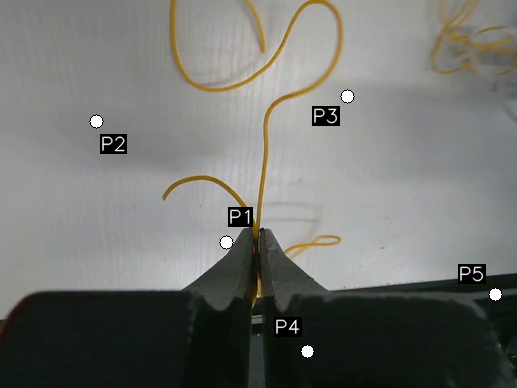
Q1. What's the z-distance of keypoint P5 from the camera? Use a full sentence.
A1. Keypoint P5 lies at roughly 32.2 centimeters from the camera.

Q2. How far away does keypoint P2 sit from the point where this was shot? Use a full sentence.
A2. Relative to the camera, keypoint P2 sits at a depth of 16.2 centimeters.

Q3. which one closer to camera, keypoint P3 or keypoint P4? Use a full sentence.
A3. Depth-wise, of keypoint P3 and keypoint P4, the nearer is keypoint P4.

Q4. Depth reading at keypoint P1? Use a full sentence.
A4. The distance from the camera to keypoint P1 is 21.4 centimeters.

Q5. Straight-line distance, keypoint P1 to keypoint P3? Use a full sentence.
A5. The real-world distance between keypoint P1 and keypoint P3 is approximately 11.9 centimeters.

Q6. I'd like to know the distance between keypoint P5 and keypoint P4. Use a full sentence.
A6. The segment joining keypoint P5 and keypoint P4 has a length of 38.5 centimeters.

